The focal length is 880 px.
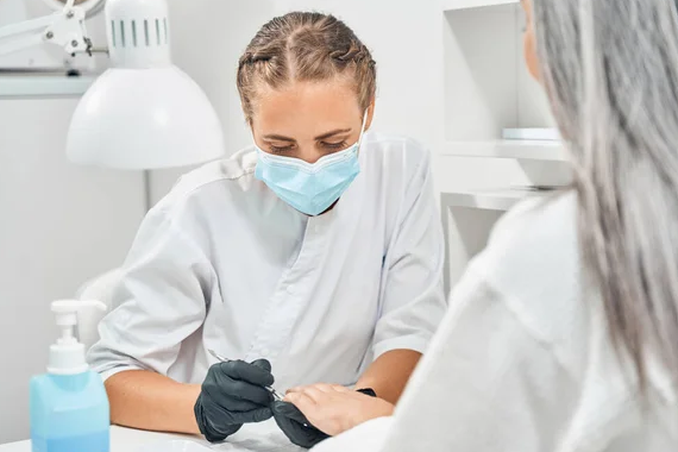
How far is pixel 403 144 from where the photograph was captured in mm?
1568

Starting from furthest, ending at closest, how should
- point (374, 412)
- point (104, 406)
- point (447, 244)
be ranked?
point (447, 244), point (374, 412), point (104, 406)

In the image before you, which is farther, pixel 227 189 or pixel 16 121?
pixel 16 121

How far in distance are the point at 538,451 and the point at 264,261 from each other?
84cm

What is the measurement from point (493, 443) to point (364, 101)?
832 mm

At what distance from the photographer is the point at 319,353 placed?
57.4 inches

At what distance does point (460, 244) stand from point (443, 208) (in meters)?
0.08

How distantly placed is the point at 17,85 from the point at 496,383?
2.01m

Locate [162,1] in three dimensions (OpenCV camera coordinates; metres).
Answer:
(-0.36, -0.46, 1.81)

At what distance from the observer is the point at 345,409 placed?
3.70 feet

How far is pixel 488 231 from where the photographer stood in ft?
5.81

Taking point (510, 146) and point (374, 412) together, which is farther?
point (510, 146)

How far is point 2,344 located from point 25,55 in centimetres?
79

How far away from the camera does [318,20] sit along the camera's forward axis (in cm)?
142

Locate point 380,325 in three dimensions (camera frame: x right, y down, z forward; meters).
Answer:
(0.07, 0.17, 1.46)

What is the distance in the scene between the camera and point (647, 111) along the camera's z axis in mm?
637

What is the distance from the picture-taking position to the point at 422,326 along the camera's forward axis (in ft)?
4.68

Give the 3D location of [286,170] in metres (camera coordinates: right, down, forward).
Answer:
(-0.08, -0.09, 1.36)

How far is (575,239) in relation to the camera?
2.12 feet

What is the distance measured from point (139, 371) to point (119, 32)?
0.79m

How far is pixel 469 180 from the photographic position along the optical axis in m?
1.83

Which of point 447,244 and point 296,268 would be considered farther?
point 447,244

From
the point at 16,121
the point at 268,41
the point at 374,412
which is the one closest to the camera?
the point at 374,412
